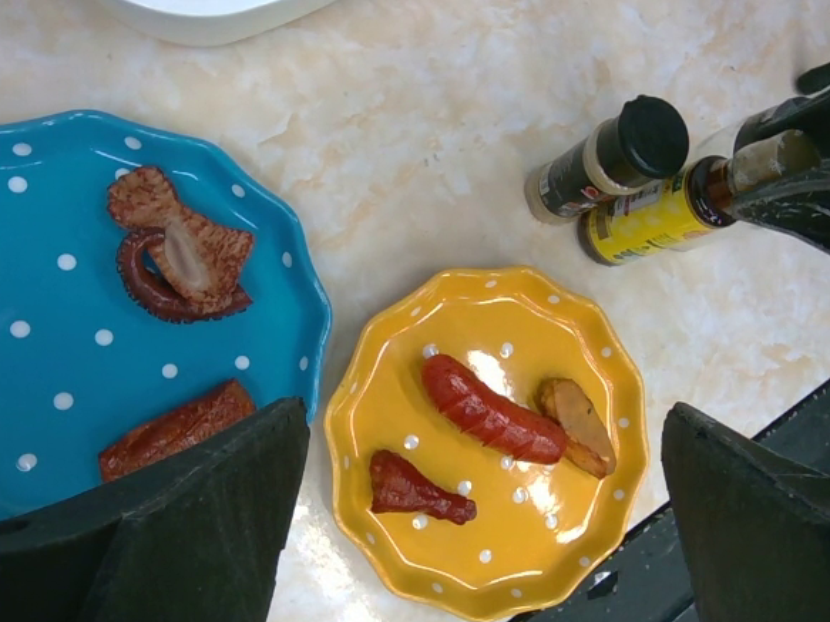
Q1. in the photo, does the blue plate at (22, 363) have to go down or up to get to the yellow plate at (496, 567)?
A) down
B) up
A1. A)

Q2. Looking at this image, is the gripper to the left of the yellow plate at (496, 567)?
A) No
B) Yes
A2. B)

Q3. In this photo, is the gripper on the left or the right side of the blue plate at (22, 363)?
A) left
B) right
A3. B)

